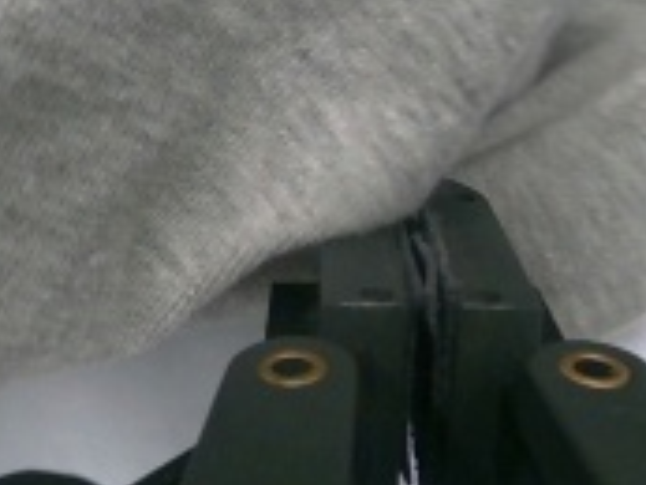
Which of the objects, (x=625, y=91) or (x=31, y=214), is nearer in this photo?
(x=31, y=214)

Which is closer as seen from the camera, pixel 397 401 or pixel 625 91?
pixel 397 401

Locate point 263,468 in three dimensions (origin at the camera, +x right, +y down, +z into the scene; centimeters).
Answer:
(-0.4, 1.7, 6.1)

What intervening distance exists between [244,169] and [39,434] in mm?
61

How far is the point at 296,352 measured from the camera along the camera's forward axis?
7.5cm

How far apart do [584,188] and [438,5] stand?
37mm

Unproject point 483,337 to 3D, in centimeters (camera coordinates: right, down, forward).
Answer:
(1.5, 0.9, 7.8)

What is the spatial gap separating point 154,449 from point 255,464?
0.061 meters

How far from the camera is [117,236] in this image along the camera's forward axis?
3.32 inches

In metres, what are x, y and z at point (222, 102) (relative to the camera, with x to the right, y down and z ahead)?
(-0.010, -0.014, 0.084)

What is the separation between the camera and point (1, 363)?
10.2 centimetres

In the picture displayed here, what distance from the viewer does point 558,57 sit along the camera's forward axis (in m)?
0.123

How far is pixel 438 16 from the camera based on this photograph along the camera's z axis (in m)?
0.086

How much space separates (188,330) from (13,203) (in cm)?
2.9

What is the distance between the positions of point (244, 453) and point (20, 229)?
4.8 centimetres

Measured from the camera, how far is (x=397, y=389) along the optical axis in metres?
0.081

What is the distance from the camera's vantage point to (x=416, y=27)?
0.086 metres

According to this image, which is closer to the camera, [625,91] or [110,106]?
[110,106]

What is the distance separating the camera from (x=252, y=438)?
64 mm

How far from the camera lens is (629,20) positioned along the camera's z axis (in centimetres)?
12.5
